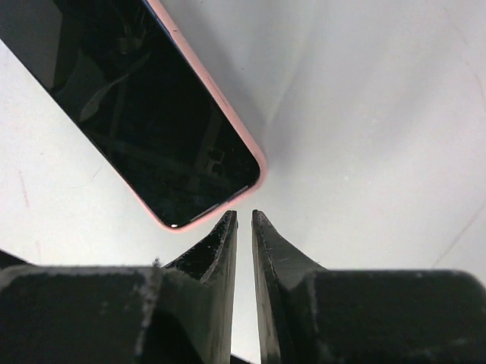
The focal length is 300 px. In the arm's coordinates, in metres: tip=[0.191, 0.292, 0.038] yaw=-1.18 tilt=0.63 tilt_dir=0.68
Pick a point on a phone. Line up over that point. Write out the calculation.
Phone: pixel (114, 61)
Where the gripper would land: (253, 200)
Offset right in the picture ~ -0.068 m
Offset up in the picture ~ 0.077 m
Picture right, in the arm's axes = (cos(yaw), sin(yaw)) = (cos(-1.18), sin(-1.18)) = (0.381, -0.925)
Picture up, in the arm's axes = (-sin(yaw), cos(yaw)) = (0.925, 0.381)
Move = offset right * picture right + offset up * picture up = -0.068 * (0.381, -0.925) + 0.077 * (0.925, 0.381) = (0.045, 0.092) m
Target = tip + move = (0.191, 0.292) + (0.045, 0.092) = (0.236, 0.384) m
Length of the move = sqrt(0.045**2 + 0.092**2) = 0.102 m
Lined up before the move (within 0.02 m)? 0.102 >= 0.02, so no
